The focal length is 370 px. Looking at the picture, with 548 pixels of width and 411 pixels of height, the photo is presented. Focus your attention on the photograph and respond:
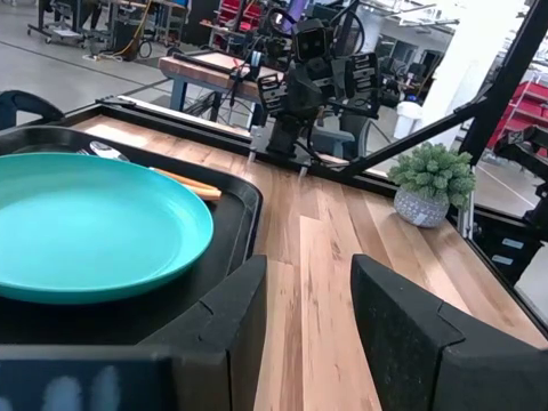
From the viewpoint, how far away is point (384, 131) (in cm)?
493.3

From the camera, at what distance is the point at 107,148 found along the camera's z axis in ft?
1.774

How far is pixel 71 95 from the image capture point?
341.9cm

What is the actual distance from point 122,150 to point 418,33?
488.2 cm

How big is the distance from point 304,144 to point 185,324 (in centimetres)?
75.6

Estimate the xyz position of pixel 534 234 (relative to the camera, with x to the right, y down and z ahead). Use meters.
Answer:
(0.571, 0.064, 0.793)

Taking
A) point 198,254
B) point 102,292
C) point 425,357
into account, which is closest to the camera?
point 425,357

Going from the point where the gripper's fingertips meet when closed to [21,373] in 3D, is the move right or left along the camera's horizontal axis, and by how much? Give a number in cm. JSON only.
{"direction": "left", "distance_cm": 3.6}

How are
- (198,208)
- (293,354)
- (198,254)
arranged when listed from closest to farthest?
1. (293,354)
2. (198,254)
3. (198,208)

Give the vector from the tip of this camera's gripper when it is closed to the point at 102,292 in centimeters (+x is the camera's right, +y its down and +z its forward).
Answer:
(-13.9, 4.5, 16.5)

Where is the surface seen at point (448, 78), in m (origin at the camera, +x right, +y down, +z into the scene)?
(2.143, -1.567, 4.504)

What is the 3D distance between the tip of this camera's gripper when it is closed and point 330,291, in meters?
0.321

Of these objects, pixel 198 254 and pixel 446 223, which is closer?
pixel 198 254

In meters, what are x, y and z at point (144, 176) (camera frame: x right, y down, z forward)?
(-0.165, -0.037, 0.475)

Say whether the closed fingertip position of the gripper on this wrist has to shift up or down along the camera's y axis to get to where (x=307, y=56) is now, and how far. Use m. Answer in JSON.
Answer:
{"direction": "up", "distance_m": 0.243}

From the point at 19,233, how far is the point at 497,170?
5.966 meters

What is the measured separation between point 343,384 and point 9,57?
4.982m

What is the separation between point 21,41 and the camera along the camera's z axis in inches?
178.87

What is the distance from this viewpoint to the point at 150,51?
5315 millimetres

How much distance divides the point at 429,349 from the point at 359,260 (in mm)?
41

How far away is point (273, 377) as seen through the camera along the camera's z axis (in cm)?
29.1

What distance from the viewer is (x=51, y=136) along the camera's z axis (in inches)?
21.53

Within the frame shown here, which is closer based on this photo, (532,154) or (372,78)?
(372,78)

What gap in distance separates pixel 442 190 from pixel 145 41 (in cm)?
545.9

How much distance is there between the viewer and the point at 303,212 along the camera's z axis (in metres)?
0.592

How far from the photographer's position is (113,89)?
155.49 inches

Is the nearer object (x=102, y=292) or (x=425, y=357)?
(x=425, y=357)
